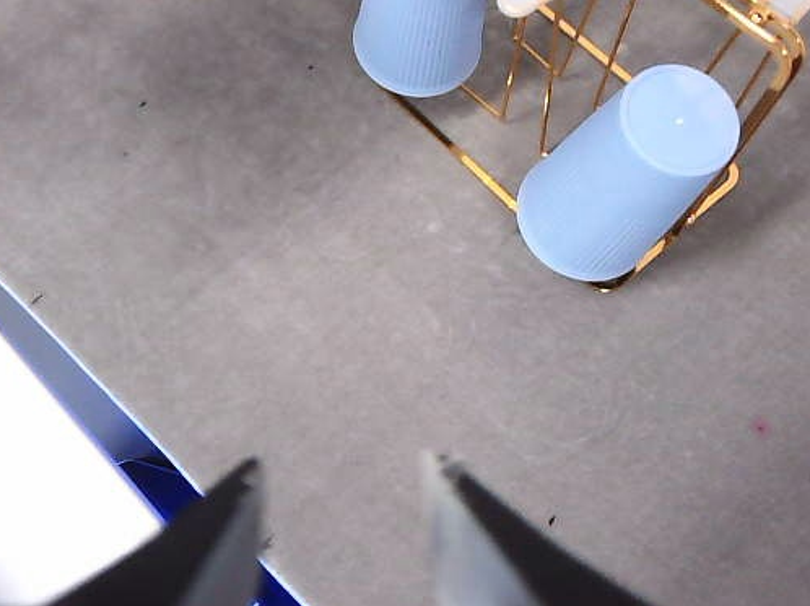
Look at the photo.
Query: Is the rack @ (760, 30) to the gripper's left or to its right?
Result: Right
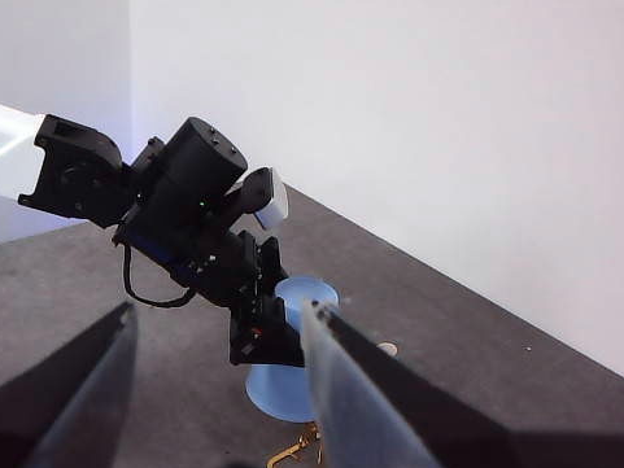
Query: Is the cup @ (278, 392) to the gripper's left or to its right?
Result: Right
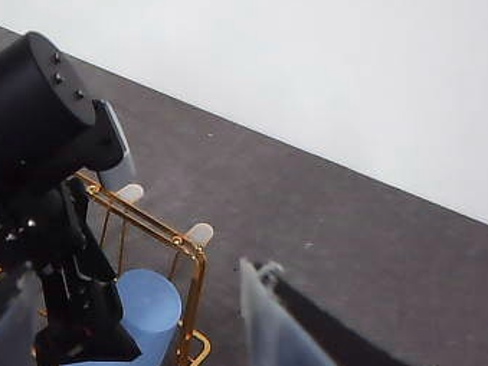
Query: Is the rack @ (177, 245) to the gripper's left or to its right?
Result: Right
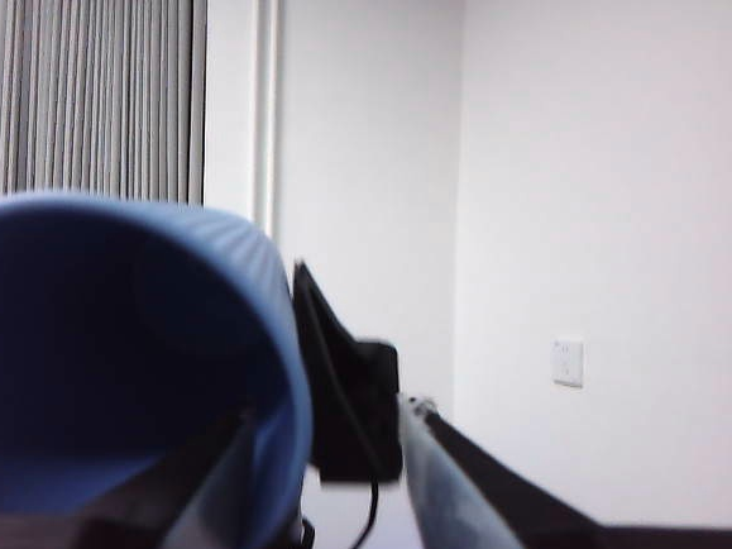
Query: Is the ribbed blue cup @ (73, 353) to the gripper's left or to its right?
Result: Left
